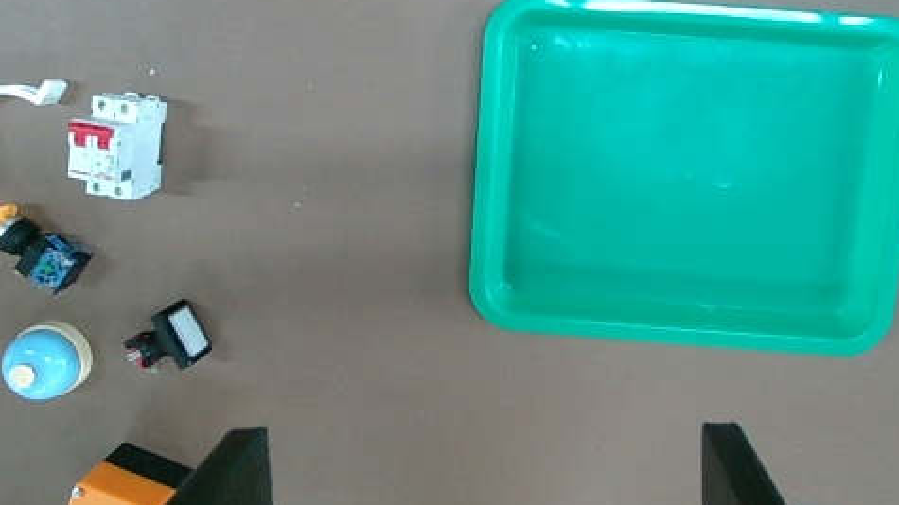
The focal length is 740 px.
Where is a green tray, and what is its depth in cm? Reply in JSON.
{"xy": [695, 169], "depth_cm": 58.2}
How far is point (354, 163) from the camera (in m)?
0.592
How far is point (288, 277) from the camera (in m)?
0.609
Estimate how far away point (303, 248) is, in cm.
60.5
